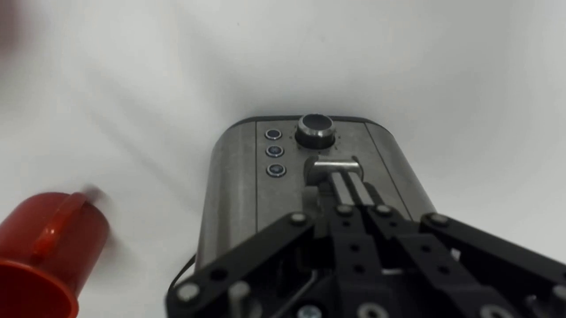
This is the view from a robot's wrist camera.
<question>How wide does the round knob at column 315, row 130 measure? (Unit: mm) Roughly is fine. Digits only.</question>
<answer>25</answer>
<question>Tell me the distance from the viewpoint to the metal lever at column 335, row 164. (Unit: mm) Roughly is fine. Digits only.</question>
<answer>174</answer>
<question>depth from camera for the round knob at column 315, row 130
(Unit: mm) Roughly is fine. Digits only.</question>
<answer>199</answer>
